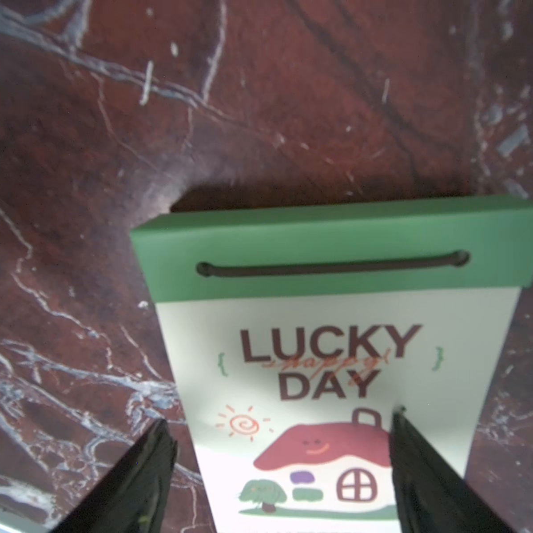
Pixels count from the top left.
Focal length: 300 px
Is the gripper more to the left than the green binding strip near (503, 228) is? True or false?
true

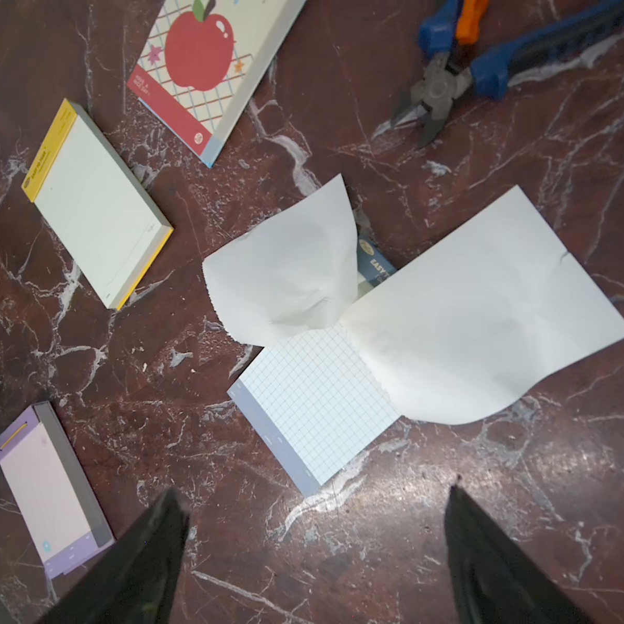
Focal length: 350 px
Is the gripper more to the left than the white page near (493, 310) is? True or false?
true

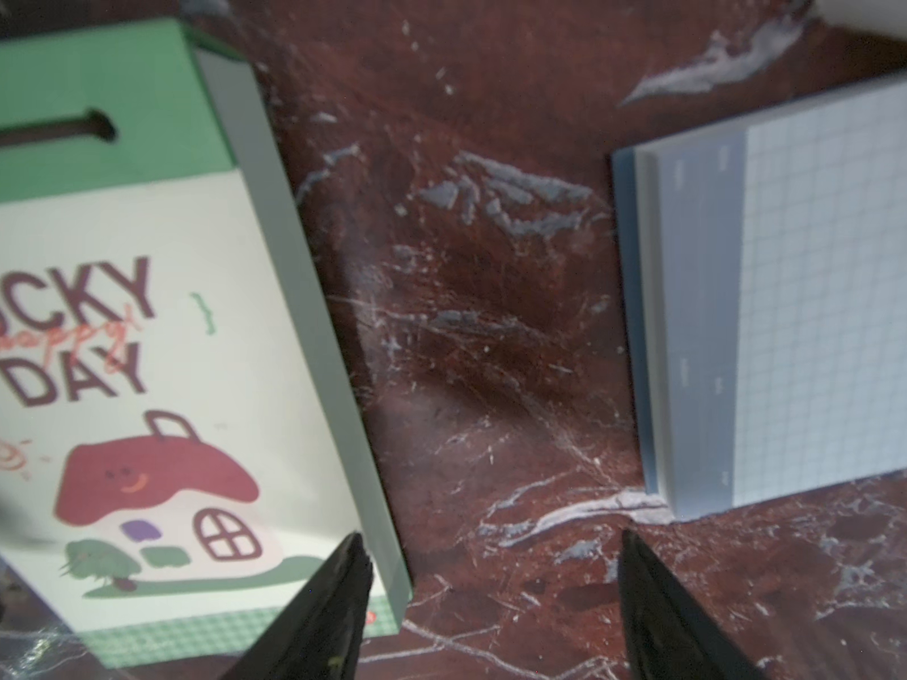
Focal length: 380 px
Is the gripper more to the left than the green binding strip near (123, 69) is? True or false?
false

